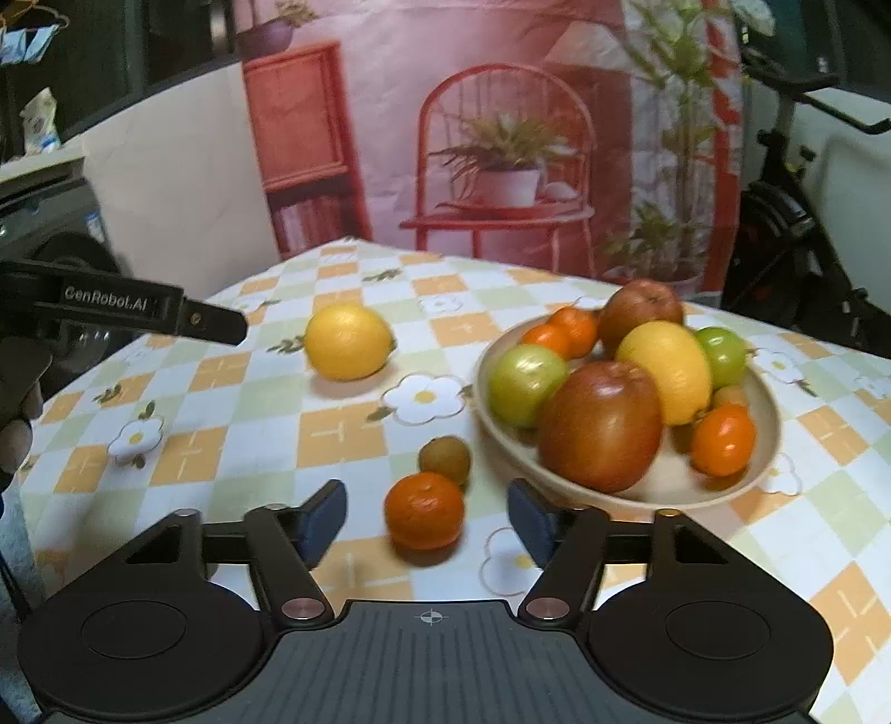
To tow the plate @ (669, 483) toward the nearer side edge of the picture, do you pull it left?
no
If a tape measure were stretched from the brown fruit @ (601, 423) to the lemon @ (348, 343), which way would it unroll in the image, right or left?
left
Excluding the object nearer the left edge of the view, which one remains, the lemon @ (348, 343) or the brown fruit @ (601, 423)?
the brown fruit
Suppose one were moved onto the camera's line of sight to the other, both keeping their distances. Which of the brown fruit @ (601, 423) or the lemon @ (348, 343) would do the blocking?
the brown fruit
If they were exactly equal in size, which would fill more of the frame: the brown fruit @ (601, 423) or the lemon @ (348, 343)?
the brown fruit
